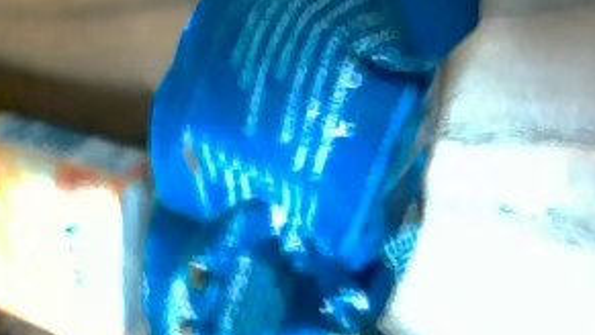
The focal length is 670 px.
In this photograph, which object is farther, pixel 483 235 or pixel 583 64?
pixel 483 235

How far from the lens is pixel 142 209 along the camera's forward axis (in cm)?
15.3

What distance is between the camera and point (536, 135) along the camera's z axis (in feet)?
0.434

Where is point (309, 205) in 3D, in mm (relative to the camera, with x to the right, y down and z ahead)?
(1, 5, 94)

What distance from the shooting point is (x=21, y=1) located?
0.158 m

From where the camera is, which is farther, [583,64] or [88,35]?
[88,35]

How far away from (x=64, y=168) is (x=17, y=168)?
0.039ft

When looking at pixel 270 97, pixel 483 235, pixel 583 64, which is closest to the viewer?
pixel 270 97

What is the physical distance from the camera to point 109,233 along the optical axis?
15.0cm

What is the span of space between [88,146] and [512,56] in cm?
9.9

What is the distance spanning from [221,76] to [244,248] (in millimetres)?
24

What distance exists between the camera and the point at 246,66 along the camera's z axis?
0.304ft

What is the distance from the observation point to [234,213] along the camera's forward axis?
95 mm

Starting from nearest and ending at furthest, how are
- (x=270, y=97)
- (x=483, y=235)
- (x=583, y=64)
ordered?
(x=270, y=97)
(x=583, y=64)
(x=483, y=235)

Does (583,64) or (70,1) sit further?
(70,1)

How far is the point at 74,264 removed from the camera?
0.513 feet

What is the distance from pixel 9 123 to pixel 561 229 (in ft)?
0.433

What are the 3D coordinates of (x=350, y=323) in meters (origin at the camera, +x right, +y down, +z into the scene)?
(0.007, 0.021, 0.096)

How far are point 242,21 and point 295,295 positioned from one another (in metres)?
0.039

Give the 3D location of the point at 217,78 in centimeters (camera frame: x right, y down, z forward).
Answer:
(-1.1, -1.3, 9.4)

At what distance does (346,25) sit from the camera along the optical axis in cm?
9.1

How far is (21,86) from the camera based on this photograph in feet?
0.563

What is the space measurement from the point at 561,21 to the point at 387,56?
1.79 inches
